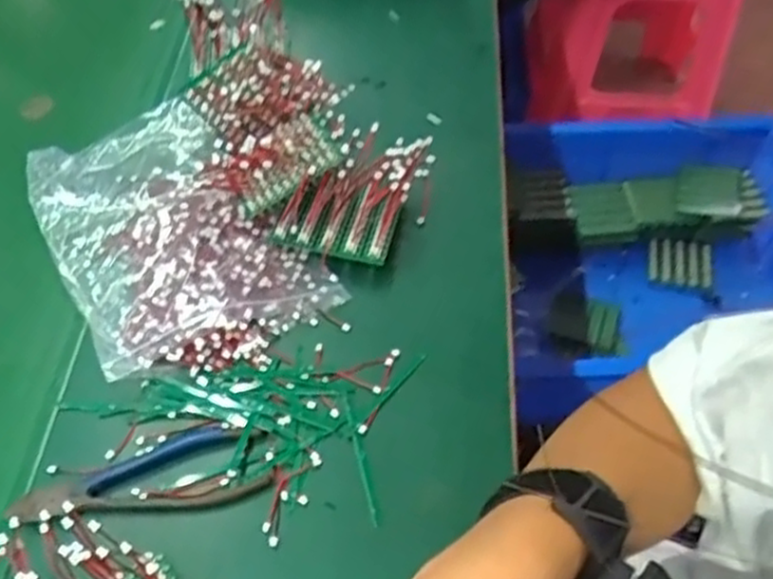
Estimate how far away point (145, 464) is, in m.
0.441
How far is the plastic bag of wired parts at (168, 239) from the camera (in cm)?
55.2
